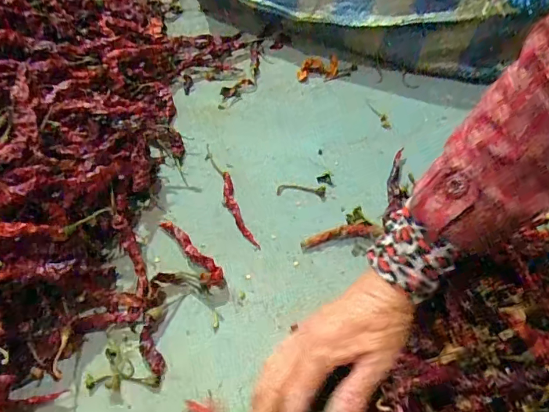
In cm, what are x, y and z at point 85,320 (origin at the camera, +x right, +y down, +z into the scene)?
(-15.8, 9.6, 37.9)

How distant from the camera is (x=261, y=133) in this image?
0.52 metres

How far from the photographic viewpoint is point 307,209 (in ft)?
1.48

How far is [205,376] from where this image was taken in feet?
1.16

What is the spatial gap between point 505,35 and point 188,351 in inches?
18.12

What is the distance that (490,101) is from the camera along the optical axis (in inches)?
11.77

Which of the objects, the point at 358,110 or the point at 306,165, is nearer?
the point at 306,165

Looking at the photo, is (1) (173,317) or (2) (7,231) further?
(1) (173,317)

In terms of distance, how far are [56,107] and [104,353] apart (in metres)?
0.23

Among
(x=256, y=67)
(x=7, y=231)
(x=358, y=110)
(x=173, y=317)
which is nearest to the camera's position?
(x=7, y=231)

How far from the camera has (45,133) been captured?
0.40 meters

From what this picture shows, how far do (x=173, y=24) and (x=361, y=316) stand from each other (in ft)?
1.87

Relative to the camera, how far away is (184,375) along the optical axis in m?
0.35

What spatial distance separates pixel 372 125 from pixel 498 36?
16.5 centimetres

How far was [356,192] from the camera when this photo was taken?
1.512 ft

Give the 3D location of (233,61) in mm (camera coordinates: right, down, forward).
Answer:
(-55, -192, 606)

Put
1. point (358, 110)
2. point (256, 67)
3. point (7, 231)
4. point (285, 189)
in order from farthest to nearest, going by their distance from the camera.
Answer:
point (256, 67)
point (358, 110)
point (285, 189)
point (7, 231)

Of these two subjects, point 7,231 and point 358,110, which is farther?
point 358,110

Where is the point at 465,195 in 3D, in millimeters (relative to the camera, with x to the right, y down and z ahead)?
(122, -7, 290)

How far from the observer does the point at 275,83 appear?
571 mm

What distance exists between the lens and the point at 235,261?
41.5 cm

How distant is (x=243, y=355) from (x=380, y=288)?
0.13 metres

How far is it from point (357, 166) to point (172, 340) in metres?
0.26
